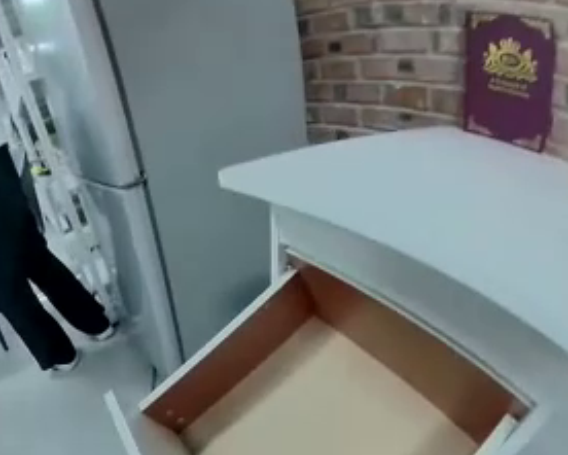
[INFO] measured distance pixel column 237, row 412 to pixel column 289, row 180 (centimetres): 30.0
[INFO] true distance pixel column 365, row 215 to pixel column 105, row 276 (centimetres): 107.3
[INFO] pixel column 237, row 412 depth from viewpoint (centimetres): 38.1
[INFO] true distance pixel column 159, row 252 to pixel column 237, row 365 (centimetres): 37.7
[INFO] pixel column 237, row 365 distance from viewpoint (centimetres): 39.8
